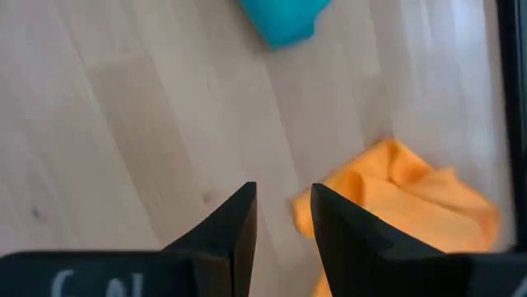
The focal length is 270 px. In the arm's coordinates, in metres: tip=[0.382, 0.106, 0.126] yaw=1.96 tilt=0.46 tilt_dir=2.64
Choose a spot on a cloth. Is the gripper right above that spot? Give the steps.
Cloth: pixel (416, 195)
Spot straight below the gripper: (218, 158)
Offset right in the image ≈ 0.242 m
Offset up in the image ≈ -0.054 m
Image right, in the arm's axes = (cos(yaw), sin(yaw)) = (cos(1.96), sin(1.96)) = (-0.379, 0.925)
Image up, in the arm's axes = (-sin(yaw), cos(yaw)) = (-0.925, -0.379)
Move = offset right × image right + offset up × image up = 0.242 × (-0.379, 0.925) + (-0.054) × (-0.925, -0.379) = (-0.042, 0.244) m
Goal = tip + move = (0.382, 0.106) + (-0.042, 0.244) = (0.340, 0.350) m
Length of the move = √((-0.042)² + 0.244²) = 0.248 m
Lined up (within 0.02 m)? 0.248 ≥ 0.02, so no
